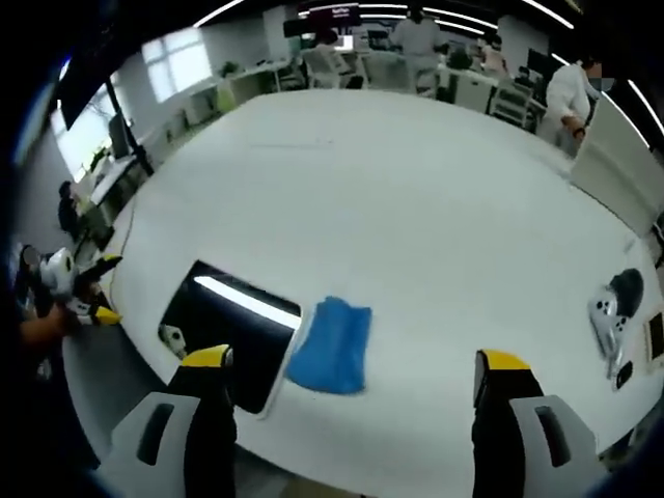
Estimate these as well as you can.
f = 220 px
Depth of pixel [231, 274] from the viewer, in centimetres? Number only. 30.9
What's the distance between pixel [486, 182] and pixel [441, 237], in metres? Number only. 0.233
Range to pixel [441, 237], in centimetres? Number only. 32.8
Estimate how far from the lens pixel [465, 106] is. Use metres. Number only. 1.927
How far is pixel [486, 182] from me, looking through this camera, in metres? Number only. 0.409
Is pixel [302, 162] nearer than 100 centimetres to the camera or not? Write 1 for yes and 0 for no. 1
